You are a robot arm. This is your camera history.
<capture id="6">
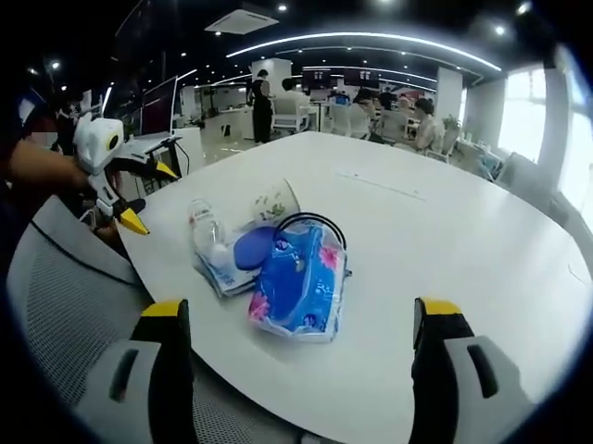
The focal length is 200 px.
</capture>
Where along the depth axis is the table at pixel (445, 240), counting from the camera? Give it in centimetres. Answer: 34.1 cm
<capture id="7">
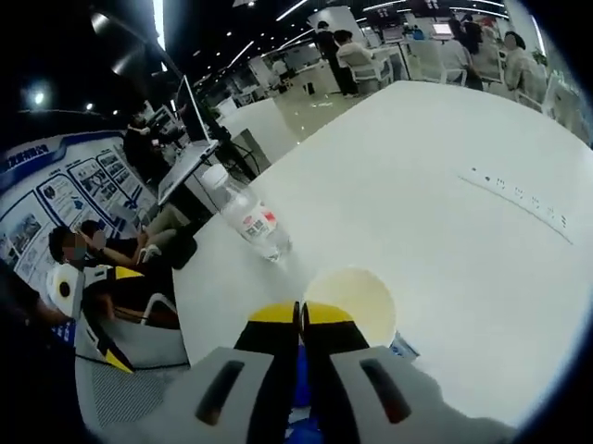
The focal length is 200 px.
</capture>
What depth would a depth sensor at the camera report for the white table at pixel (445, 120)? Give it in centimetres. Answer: 35.9 cm
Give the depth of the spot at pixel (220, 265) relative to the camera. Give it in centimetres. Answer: 37.3 cm
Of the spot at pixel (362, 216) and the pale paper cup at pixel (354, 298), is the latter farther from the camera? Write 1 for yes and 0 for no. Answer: 0
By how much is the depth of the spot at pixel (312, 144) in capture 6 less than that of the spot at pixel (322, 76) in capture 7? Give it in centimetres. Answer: 235.0 cm
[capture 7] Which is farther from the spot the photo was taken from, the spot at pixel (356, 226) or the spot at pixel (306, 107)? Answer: The spot at pixel (306, 107)
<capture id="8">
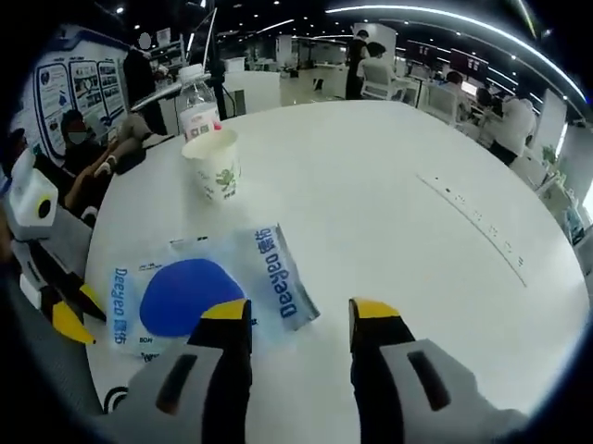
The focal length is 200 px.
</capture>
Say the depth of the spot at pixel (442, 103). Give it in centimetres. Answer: 150.5 cm
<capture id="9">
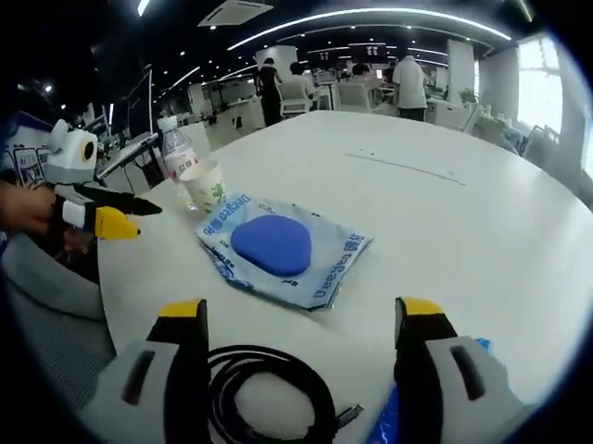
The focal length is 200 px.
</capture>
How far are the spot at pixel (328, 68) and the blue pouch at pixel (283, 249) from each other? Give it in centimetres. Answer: 371.8 cm
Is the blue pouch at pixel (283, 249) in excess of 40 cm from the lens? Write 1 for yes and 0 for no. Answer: 0
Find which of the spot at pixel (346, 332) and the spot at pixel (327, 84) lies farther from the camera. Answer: The spot at pixel (327, 84)
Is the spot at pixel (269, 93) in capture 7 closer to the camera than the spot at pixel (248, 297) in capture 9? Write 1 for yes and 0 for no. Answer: 0
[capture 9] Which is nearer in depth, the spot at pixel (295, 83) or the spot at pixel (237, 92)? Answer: The spot at pixel (295, 83)
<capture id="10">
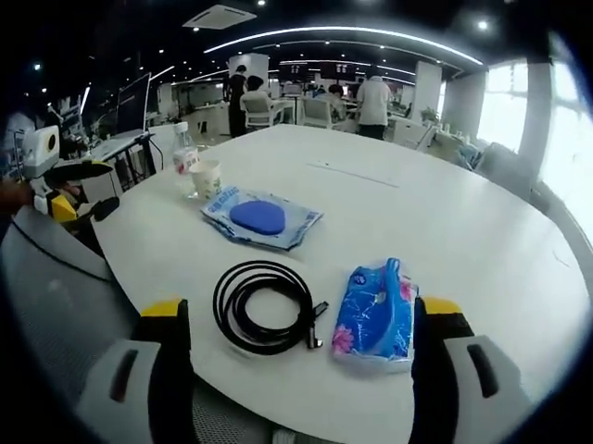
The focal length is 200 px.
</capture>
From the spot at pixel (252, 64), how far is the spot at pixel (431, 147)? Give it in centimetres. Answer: 431.7 cm
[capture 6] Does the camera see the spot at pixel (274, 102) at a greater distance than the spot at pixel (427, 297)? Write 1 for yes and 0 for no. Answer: 1
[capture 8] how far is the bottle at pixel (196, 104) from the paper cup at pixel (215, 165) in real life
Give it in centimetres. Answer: 9.7 cm
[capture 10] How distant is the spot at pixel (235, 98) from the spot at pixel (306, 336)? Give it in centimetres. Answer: 383.1 cm
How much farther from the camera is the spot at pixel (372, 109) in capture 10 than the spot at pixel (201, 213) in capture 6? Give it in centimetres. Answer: 186.7 cm
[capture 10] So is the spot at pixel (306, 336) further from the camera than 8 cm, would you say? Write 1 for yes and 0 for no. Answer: 1
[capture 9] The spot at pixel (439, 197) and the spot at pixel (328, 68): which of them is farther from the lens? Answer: The spot at pixel (328, 68)
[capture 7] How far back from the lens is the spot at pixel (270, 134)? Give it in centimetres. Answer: 188.5 cm
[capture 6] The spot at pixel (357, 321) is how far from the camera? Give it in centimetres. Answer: 22.0 cm
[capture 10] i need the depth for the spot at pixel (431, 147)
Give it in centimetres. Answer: 246.4 cm
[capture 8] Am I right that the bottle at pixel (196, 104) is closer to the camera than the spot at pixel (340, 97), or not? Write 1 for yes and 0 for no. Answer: 1
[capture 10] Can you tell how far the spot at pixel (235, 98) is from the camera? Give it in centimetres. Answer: 298.0 cm
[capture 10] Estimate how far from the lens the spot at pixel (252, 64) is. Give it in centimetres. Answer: 356.6 cm
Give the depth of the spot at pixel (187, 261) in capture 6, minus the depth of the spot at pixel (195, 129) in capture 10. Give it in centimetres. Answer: -383.1 cm
